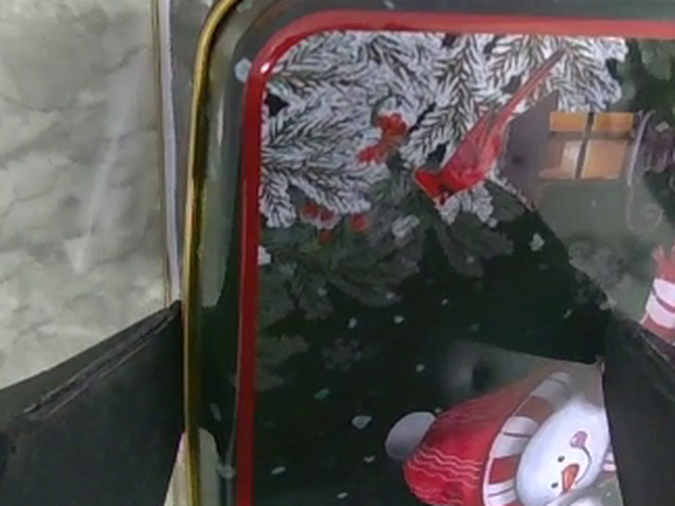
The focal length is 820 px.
Prompt: How far does the camera sit from the point at (607, 128)? Roughly is fine.
Response: 5 in

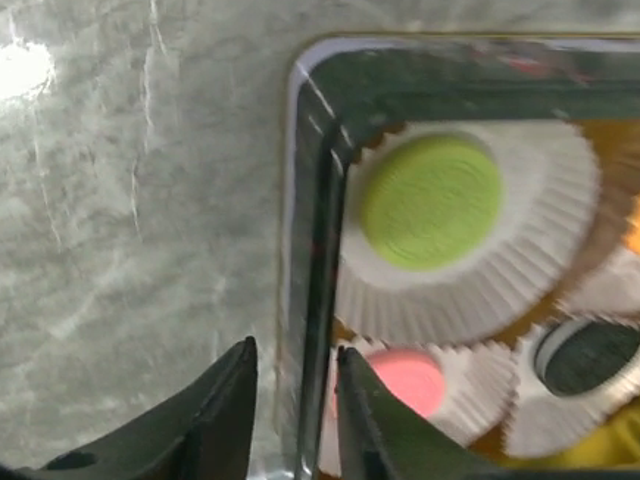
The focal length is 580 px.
Prompt: How far does the camera sit from the point at (184, 55)?
1. 2 in 2. 3 in 3. 6 in
Response: 3

